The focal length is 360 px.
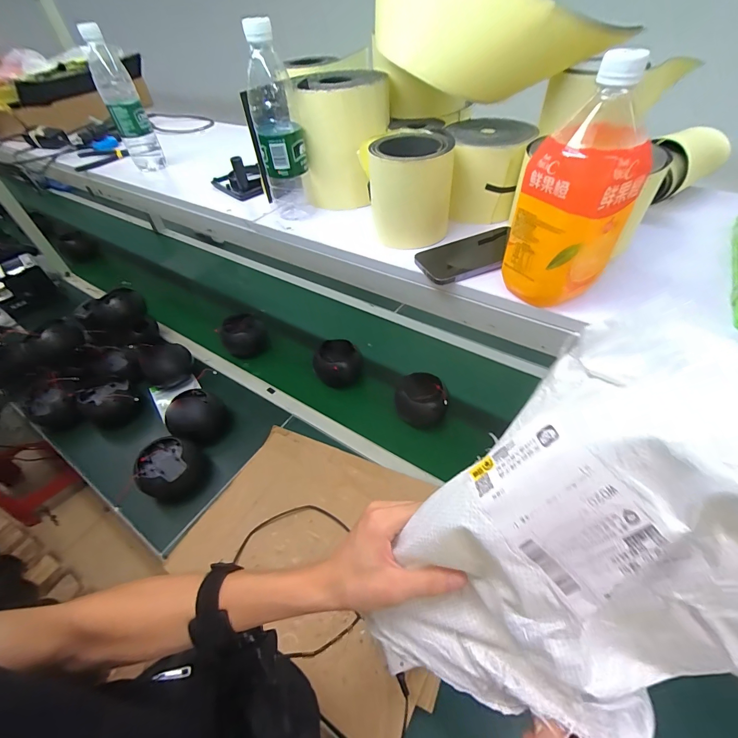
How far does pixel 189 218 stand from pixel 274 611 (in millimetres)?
676

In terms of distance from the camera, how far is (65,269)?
144.0 cm

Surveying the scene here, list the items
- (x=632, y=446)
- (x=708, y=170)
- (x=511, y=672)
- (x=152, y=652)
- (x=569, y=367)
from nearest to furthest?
(x=632, y=446)
(x=569, y=367)
(x=511, y=672)
(x=152, y=652)
(x=708, y=170)

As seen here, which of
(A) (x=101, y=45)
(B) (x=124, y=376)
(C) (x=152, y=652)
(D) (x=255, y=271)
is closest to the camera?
(C) (x=152, y=652)

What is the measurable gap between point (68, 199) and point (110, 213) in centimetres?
38.3

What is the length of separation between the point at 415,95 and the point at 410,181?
19.0 cm

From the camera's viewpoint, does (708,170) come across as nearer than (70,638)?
No

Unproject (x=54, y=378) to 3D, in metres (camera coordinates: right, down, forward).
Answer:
(-0.821, 0.025, 0.928)

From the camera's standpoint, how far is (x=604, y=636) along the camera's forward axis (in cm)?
23.0

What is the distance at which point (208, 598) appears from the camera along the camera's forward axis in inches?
12.66

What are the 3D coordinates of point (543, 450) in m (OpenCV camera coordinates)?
(0.108, 0.050, 0.220)

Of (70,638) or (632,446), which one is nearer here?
(632,446)

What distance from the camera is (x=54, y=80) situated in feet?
3.147

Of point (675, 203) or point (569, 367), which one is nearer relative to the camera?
point (569, 367)

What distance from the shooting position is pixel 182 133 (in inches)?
39.59

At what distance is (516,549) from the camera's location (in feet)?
0.737

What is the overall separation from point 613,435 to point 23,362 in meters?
1.441

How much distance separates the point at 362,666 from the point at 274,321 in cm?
88.0

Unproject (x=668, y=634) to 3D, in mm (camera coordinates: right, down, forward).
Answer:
(184, 162, 217)

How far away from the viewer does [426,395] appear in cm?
82.4

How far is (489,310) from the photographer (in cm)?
42.0

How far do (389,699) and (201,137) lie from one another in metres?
1.348

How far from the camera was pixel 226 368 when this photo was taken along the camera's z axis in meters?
1.037
